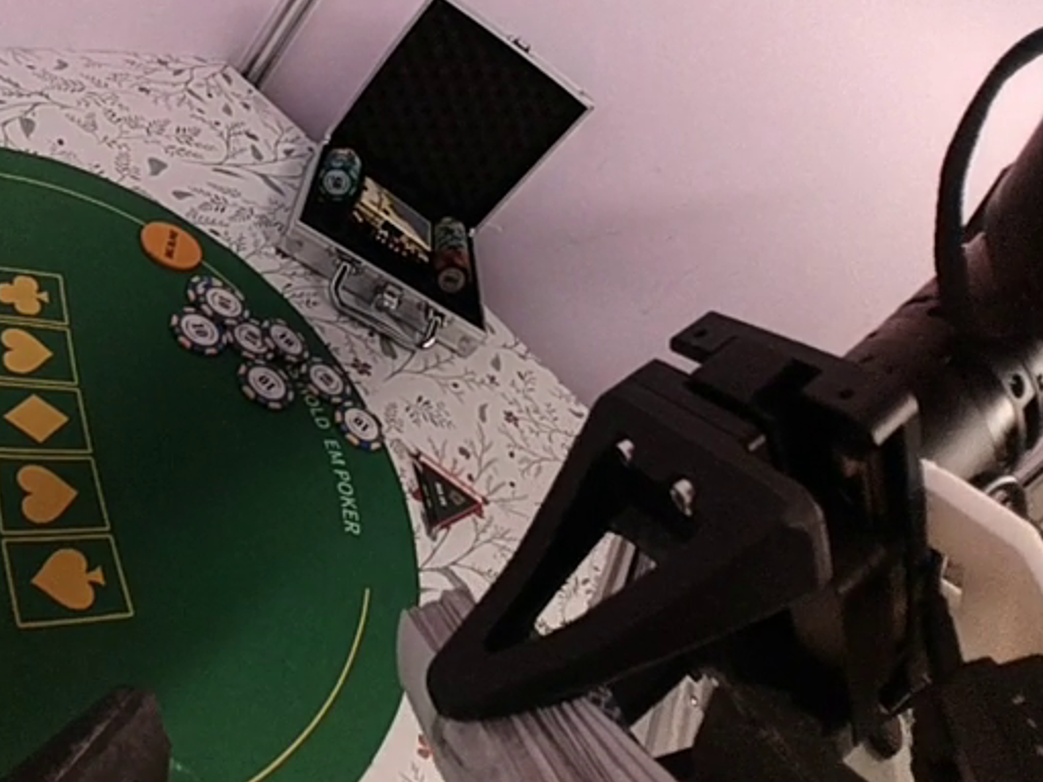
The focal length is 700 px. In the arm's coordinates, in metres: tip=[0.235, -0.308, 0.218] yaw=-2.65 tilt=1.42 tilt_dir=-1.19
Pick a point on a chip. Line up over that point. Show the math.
Chip: pixel (264, 382)
Going straight down, the gripper lands: below the image
Offset right in the image ≈ 0.011 m
Offset up in the image ≈ 0.312 m
Image right, in the arm's axes = (cos(yaw), sin(yaw)) = (cos(-2.65), sin(-2.65)) = (-0.882, -0.472)
Image up, in the arm's axes = (-sin(yaw), cos(yaw)) = (0.472, -0.882)
Move = offset right · image right + offset up · image up = 0.011 · (-0.882, -0.472) + 0.312 · (0.472, -0.882) = (0.138, -0.280) m
Goal = tip + move = (0.235, -0.308) + (0.138, -0.280) = (0.373, -0.588) m
Distance to move = √(0.138² + (-0.280)²) = 0.312 m
Lined up before the move (within 0.02 m)? 0.312 ≥ 0.02, so no
